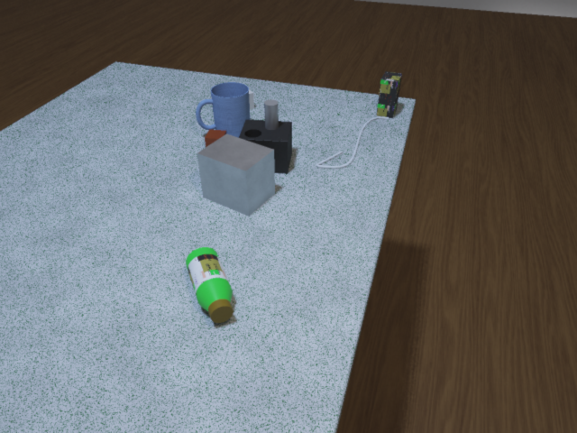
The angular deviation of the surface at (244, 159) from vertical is 90°.
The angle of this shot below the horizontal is 38°.
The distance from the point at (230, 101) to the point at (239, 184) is 0.25 m.
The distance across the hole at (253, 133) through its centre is 0.03 m.
